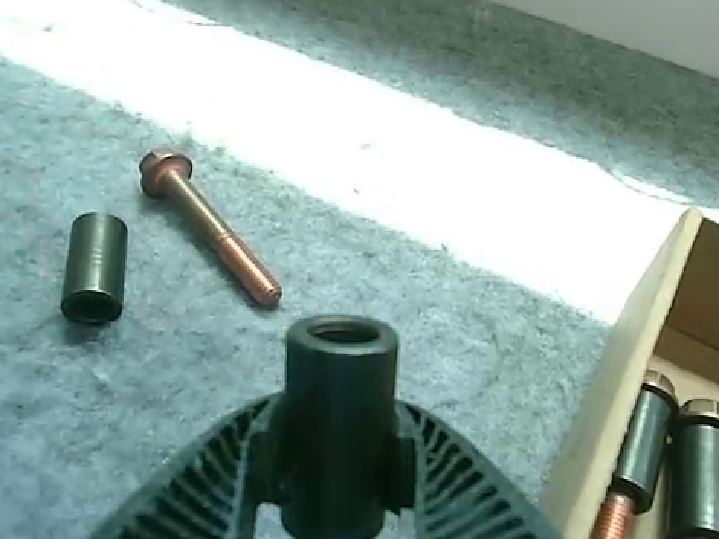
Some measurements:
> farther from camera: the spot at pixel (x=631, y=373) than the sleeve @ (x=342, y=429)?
yes
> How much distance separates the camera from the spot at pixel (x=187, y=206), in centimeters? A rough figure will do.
It's 25 cm away.
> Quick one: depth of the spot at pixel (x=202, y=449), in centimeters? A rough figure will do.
Roughly 10 cm from the viewpoint.
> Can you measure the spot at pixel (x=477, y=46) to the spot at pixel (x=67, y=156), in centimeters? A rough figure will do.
Around 22 cm, point to point.
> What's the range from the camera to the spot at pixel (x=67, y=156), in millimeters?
Approximately 272 mm.
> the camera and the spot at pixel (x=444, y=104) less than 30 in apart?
yes
